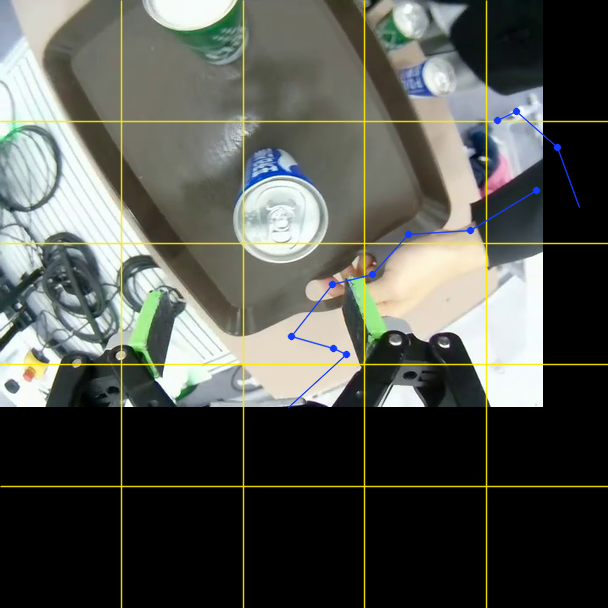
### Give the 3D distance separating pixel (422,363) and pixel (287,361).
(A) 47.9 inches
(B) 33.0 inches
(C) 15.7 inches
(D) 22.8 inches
D

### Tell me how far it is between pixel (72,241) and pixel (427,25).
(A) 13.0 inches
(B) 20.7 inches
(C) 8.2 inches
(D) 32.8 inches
D

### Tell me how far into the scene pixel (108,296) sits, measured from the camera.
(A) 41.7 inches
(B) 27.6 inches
B

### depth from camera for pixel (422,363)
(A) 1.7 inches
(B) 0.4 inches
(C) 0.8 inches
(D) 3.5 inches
D

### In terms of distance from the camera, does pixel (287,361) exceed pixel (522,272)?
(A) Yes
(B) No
B

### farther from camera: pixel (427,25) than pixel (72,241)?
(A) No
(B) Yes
A

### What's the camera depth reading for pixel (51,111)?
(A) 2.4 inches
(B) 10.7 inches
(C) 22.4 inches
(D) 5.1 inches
C

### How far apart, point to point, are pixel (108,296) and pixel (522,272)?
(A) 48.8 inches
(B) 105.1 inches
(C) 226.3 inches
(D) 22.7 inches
A

